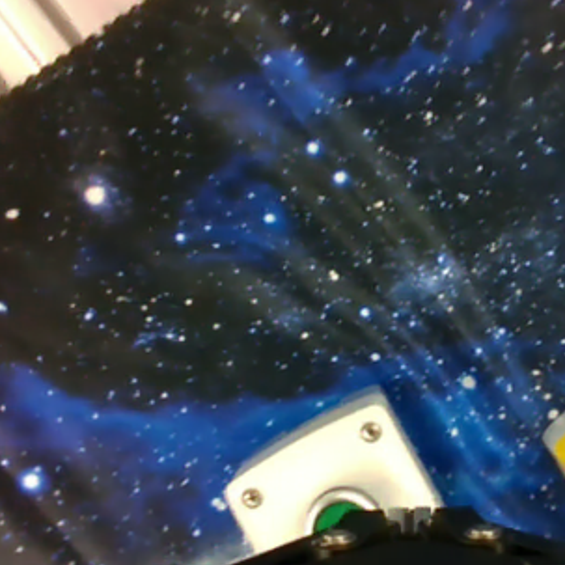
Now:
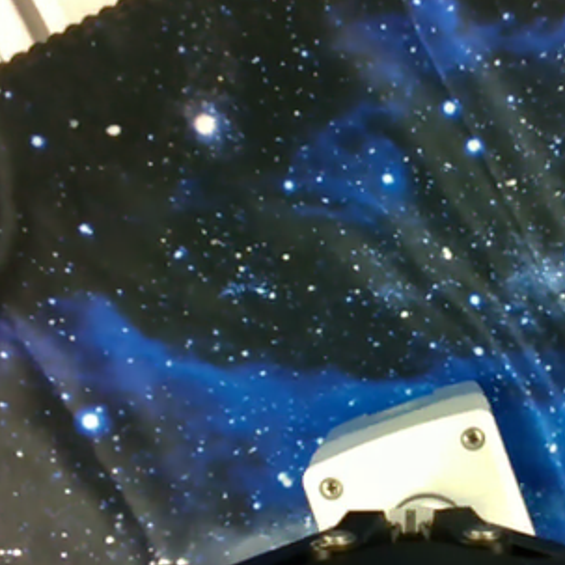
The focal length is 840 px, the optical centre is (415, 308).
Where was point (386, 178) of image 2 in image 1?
[268, 217]
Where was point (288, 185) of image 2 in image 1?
[180, 237]
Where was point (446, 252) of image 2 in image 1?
[333, 274]
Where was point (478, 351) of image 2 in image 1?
[375, 357]
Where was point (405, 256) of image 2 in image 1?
[297, 284]
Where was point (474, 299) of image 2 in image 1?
[364, 312]
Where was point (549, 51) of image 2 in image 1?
[392, 86]
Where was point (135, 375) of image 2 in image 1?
[66, 432]
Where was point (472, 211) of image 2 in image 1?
[350, 235]
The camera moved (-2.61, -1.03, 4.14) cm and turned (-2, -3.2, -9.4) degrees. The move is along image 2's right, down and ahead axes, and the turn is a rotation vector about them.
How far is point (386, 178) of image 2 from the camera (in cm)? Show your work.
In image 1: (268, 217)
Lens distortion: small
Corrected for the turn = (268, 217) rotated by (2, 3.2, 9.4) degrees = (334, 169)
Shift in x = 334 - 386 = -52 px
Pixels from centre = 334 - 415 = -81 px
Depth = (focal length · move right - pixels from centre · move ahead) / shift = (840 · (-2.61) - (-81) · 4.14) / (-52) = (-2192.4 - (-335.34)) / (-52) = -1857.06 / (-52) = 35.7 cm
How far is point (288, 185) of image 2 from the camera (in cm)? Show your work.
In image 1: (180, 237)
Lens distortion: small
Corrected for the turn = (180, 237) rotated by (2, 3.2, 9.4) degrees = (246, 175)
Shift in x = 246 - 288 = -42 px
Pixels from centre = 246 - 415 = -169 px
Depth = (focal length · move right - pixels from centre · move ahead) / shift = (840 · (-2.61) - (-169) · 4.14) / (-42) = (-2192.4 - (-699.66)) / (-42) = -1492.74 / (-42) = 35.5 cm
